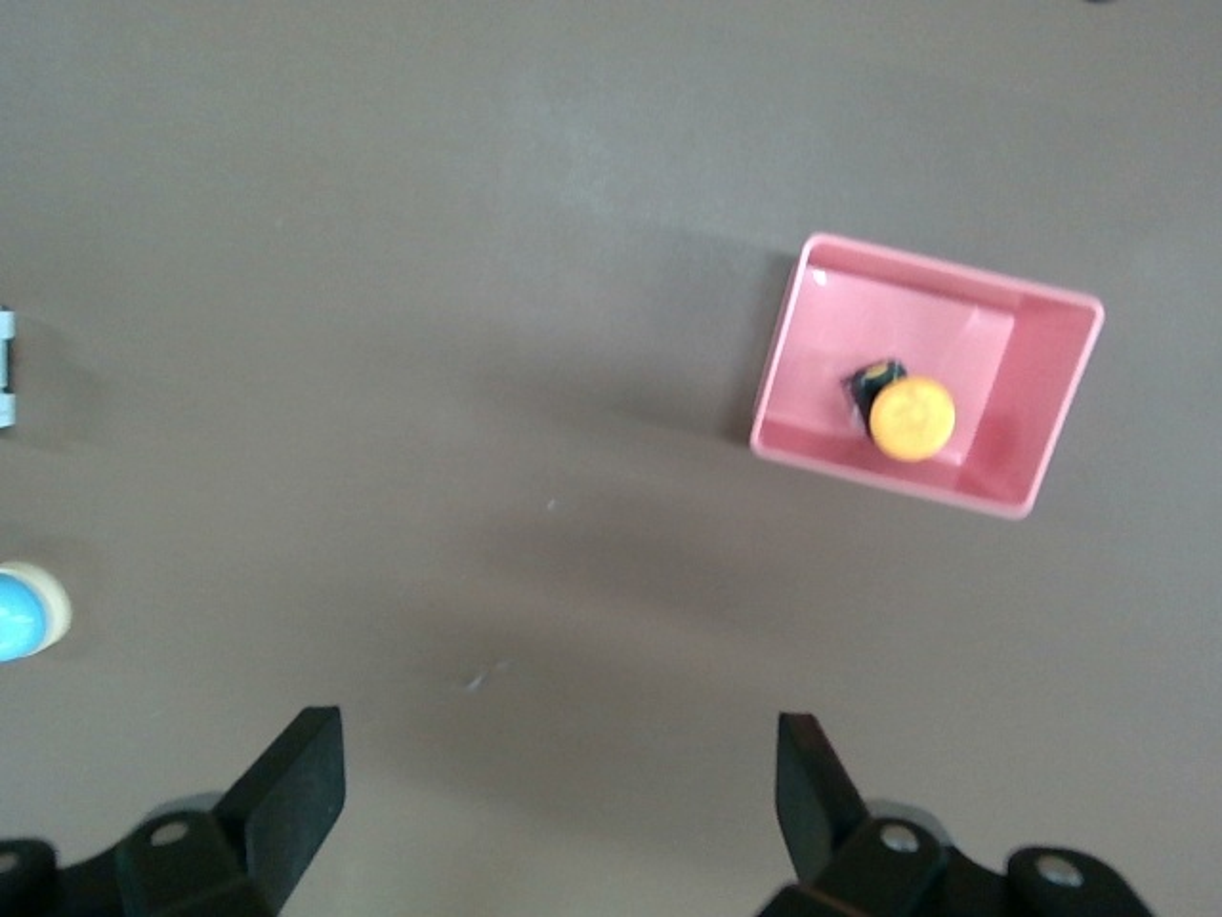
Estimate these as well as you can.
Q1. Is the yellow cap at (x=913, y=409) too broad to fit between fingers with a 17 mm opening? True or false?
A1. true

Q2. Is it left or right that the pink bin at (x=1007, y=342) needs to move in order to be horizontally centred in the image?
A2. left

